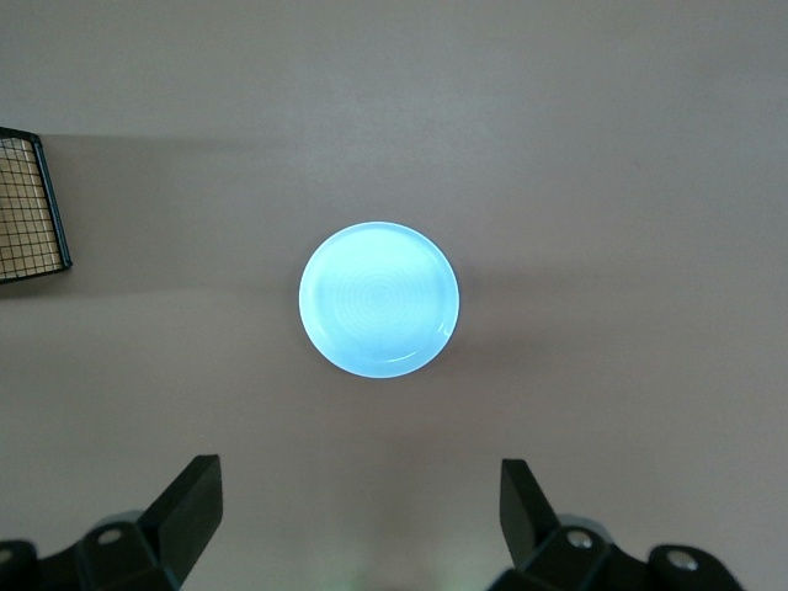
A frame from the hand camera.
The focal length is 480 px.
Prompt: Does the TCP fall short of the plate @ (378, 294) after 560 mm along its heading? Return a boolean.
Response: false

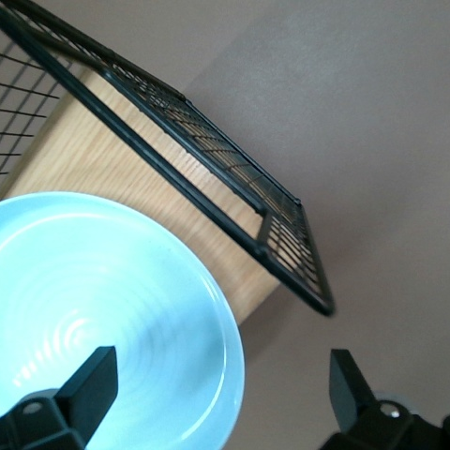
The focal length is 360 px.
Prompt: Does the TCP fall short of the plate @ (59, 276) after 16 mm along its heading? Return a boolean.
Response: true

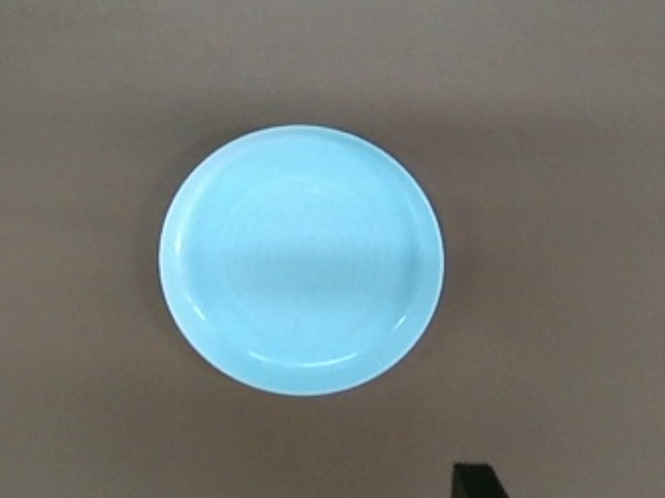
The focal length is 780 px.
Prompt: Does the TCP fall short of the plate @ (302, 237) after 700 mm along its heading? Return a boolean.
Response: false

